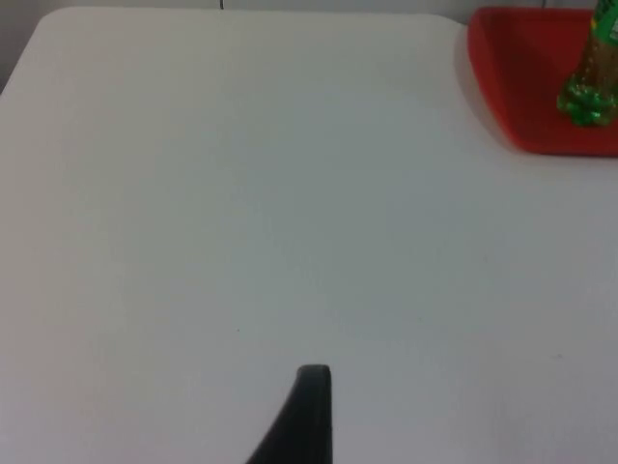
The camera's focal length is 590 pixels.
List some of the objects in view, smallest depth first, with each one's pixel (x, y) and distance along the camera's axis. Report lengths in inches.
- green plastic bottle: [589, 96], 23.5 in
- red plastic tray: [521, 59], 27.2 in

